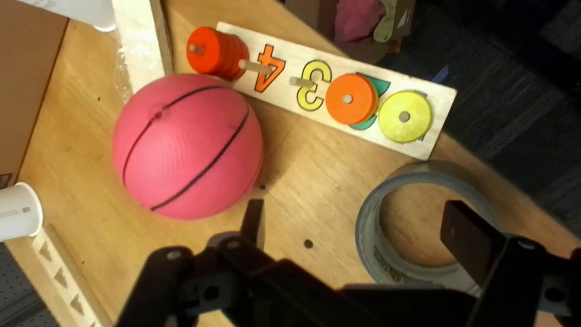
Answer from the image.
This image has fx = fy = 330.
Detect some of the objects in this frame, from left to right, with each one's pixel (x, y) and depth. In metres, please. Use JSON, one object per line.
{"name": "white cup", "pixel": [21, 213], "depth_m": 0.500}
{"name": "cardboard box", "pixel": [31, 37], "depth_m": 0.399}
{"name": "pale wooden block", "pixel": [85, 308], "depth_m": 0.483}
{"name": "pale wooden block", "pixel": [142, 29], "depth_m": 0.338}
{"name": "pink ball", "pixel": [185, 146], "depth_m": 0.226}
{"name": "orange disc", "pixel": [213, 58], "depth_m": 0.265}
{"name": "orange disc", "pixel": [223, 72], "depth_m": 0.282}
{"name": "orange disc", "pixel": [235, 56], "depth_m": 0.281}
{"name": "orange disc", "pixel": [245, 53], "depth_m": 0.293}
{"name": "pale wooden block", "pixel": [279, 93], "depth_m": 0.290}
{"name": "orange disc", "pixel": [350, 99], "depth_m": 0.241}
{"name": "pink cloth", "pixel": [356, 20], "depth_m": 1.022}
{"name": "gray duct tape roll", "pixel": [377, 255], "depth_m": 0.250}
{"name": "yellow disc", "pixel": [406, 116], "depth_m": 0.235}
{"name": "wooden number peg board", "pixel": [406, 115], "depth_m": 0.234}

